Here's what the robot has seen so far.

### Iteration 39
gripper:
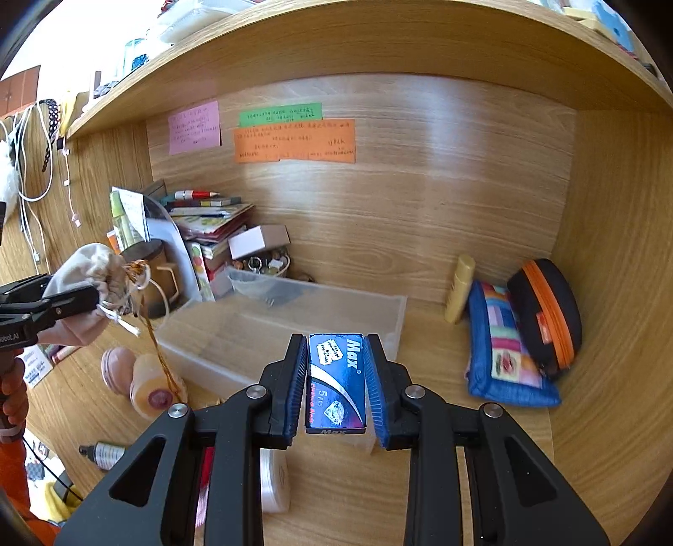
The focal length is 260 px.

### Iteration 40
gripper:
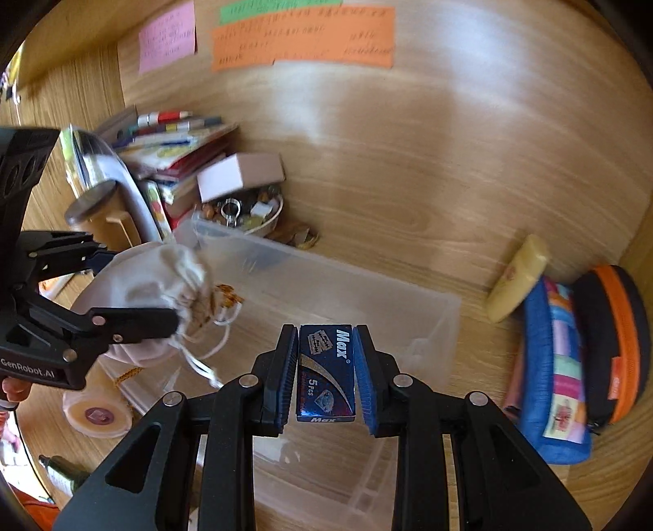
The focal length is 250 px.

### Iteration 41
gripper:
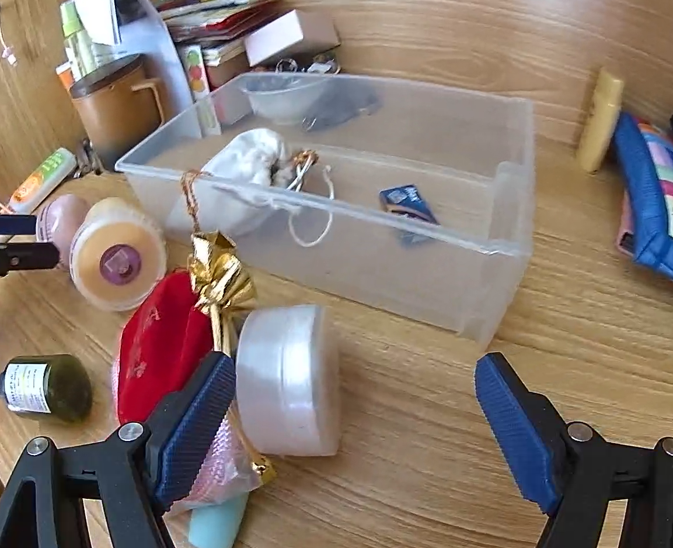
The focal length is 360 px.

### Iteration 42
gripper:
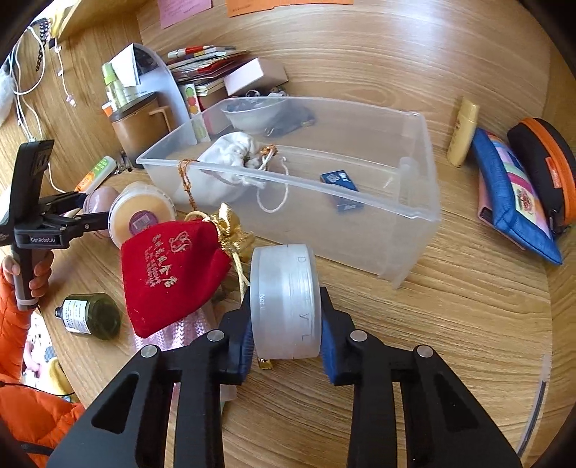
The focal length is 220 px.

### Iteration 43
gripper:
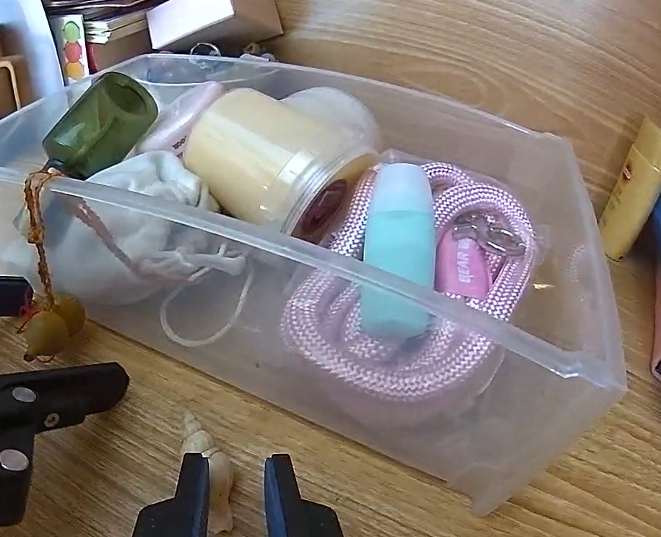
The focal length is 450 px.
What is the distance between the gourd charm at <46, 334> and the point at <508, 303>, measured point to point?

about 16.7cm

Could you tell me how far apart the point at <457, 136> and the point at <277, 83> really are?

about 10.1cm

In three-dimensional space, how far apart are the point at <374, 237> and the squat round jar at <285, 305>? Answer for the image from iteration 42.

about 7.0cm

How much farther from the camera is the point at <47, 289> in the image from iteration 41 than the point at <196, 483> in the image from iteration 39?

19.5cm

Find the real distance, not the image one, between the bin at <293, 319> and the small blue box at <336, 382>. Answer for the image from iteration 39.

about 26.7cm

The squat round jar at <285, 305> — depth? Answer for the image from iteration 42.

about 9.3cm

